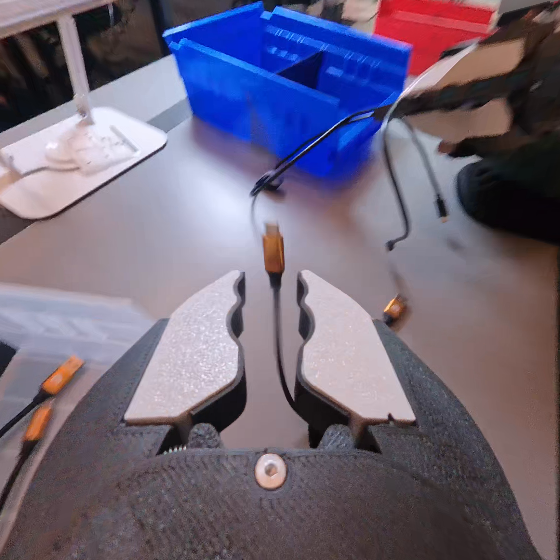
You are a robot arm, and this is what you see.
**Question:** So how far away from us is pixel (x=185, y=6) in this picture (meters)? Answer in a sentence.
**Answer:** Pixel (x=185, y=6) has a depth from the camera of 3.159 metres.

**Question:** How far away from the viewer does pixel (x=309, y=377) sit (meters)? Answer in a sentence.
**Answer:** The range from the camera to pixel (x=309, y=377) is 0.072 metres.

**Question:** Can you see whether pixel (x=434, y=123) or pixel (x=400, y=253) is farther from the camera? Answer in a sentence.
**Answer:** In this photo, of pixel (x=434, y=123) and pixel (x=400, y=253), the more distant one is pixel (x=400, y=253).

